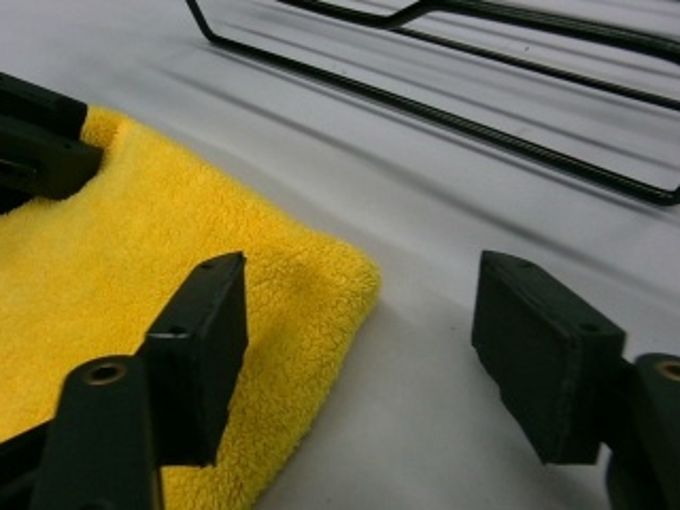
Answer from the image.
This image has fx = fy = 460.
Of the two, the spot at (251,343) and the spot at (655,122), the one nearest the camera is the spot at (251,343).
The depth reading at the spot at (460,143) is 155 mm.
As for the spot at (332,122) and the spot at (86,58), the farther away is the spot at (86,58).
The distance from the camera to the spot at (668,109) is 146 mm.
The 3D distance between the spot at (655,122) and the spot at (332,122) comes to 104 mm.
